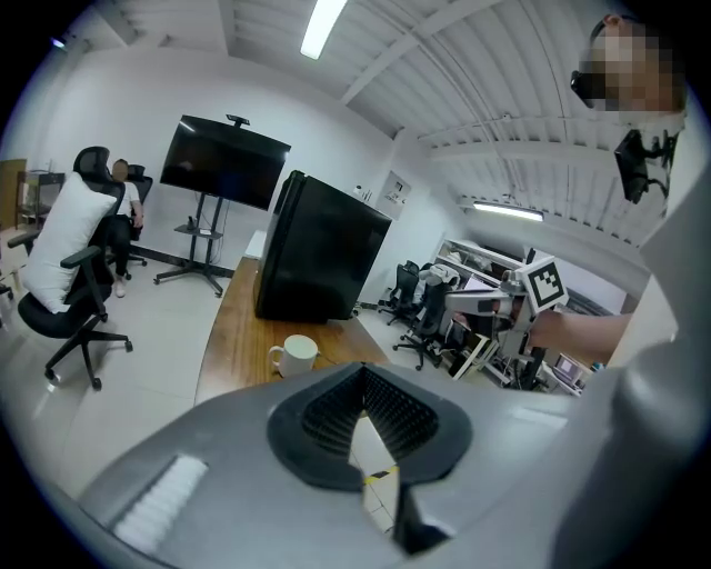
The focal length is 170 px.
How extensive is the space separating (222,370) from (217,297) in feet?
5.341

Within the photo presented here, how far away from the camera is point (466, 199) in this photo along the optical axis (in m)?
3.054

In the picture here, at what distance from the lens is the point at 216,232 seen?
1404 mm

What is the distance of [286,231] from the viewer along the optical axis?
0.453 metres

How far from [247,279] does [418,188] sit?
2768 millimetres

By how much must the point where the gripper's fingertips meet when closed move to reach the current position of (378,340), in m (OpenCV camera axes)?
(0.249, 0.697, 1.974)

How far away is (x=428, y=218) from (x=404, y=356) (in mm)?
2390

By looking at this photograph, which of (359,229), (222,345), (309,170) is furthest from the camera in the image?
(309,170)

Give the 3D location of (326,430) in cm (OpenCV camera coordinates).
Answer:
(-1.6, 7.6, 6.9)

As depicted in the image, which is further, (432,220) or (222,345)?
(432,220)

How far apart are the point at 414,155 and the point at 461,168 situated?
2.812 feet

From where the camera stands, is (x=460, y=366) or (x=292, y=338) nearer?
(x=292, y=338)

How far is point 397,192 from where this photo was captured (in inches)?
89.55

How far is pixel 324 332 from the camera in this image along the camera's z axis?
0.615 m

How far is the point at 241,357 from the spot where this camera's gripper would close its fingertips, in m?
0.418

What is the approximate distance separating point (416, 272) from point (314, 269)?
7.391 ft

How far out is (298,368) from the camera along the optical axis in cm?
34.9

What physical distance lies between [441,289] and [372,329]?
110.6 centimetres

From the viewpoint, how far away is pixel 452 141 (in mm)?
1777

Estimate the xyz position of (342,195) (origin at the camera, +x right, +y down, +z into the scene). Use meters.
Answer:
(-0.048, -0.268, 0.478)

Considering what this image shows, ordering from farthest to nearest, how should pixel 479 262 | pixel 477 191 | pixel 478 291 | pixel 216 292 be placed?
pixel 479 262
pixel 477 191
pixel 216 292
pixel 478 291

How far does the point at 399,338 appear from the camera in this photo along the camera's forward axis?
232.8cm

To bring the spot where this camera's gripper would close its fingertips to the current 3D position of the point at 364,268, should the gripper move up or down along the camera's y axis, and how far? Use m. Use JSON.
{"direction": "up", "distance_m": 0.108}

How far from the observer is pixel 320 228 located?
0.492 metres

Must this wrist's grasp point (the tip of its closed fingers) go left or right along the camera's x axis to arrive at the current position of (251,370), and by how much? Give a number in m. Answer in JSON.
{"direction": "left", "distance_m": 0.267}

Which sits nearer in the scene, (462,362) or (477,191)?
(462,362)

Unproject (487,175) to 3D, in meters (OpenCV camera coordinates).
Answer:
(2.065, -1.727, 2.022)
